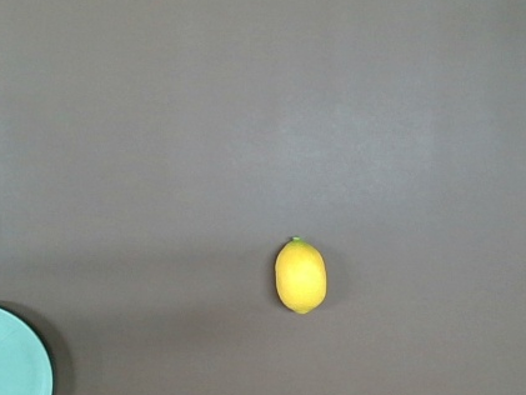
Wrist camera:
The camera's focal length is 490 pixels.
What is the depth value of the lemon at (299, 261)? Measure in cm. I'd say 57.2 centimeters.
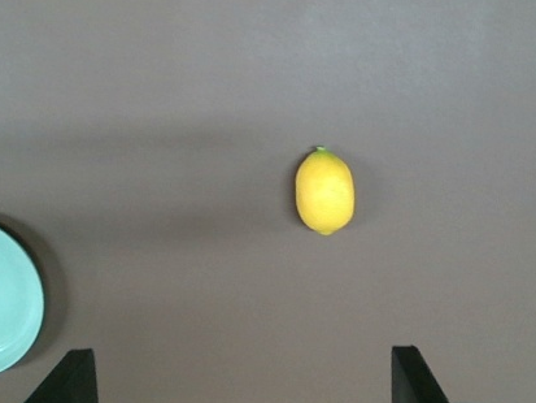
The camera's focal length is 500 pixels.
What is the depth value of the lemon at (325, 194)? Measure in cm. I'd say 51.1 centimeters.
